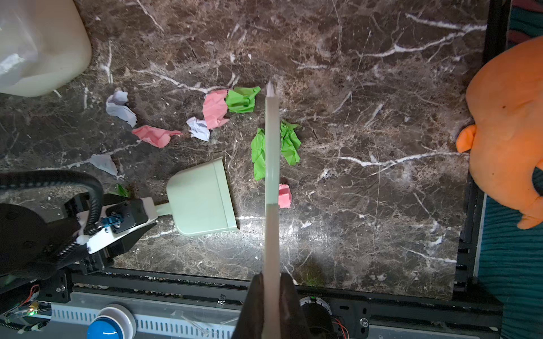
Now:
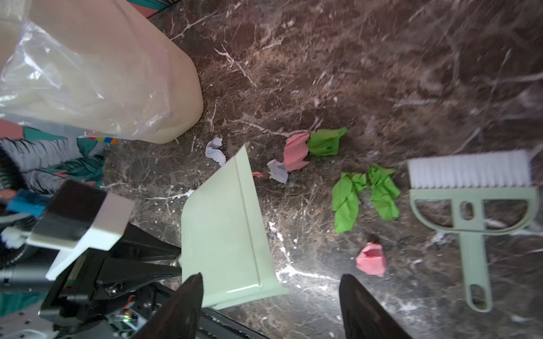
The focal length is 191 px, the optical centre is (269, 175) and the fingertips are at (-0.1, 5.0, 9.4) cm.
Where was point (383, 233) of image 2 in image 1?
[290, 176]
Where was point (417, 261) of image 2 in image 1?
[311, 192]
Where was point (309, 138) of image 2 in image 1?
[227, 96]
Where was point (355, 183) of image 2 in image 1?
[268, 137]
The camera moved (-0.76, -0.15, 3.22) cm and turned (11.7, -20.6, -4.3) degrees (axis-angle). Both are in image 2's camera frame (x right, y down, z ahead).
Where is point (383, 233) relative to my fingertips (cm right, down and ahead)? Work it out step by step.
Same point in image 1: (290, 176)
Lens distortion: small
Corrected for the turn = (290, 176) rotated by (-11.7, 20.6, 4.3) degrees = (366, 223)
Parallax in x = 366 - 383 = -17 px
Pixels from centre = 366 - 269 = 97 px
Depth = (focal length * move right - pixels from centre * move ahead) / parallax = (191 * (-0.76) - 97 * 3.22) / (-17) = (-145.16 - 312.34) / (-17) = -457.5 / (-17) = 26.9 cm
Right of the camera ≈ 16.2 cm
Down from the camera ≈ 7.6 cm
From the fingertips = (right, down, depth) - fingertips = (16.2, 7.6, 26.9) - (-0.1, 5.0, 9.4) = (16.3, 2.6, 17.5) cm
Would closing now pinch that exact spot? no
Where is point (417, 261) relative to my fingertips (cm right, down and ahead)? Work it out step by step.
Same point in image 1: (311, 192)
Lens distortion: small
Corrected for the turn = (311, 192) rotated by (-11.7, 20.6, 4.3) degrees = (394, 246)
Parallax in x = 394 - 417 = -23 px
Pixels from centre = 394 - 269 = 125 px
Depth = (focal length * move right - pixels from centre * move ahead) / parallax = (191 * (-0.76) - 125 * 3.22) / (-23) = (-145.16 - 402.5) / (-23) = -547.66 / (-23) = 23.8 cm
Right of the camera ≈ 18.5 cm
Down from the camera ≈ 10.0 cm
From the fingertips = (right, down, depth) - fingertips = (18.5, 10.0, 23.8) - (-0.1, 5.0, 9.4) = (18.6, 5.0, 14.4) cm
Would closing now pinch that exact spot? no
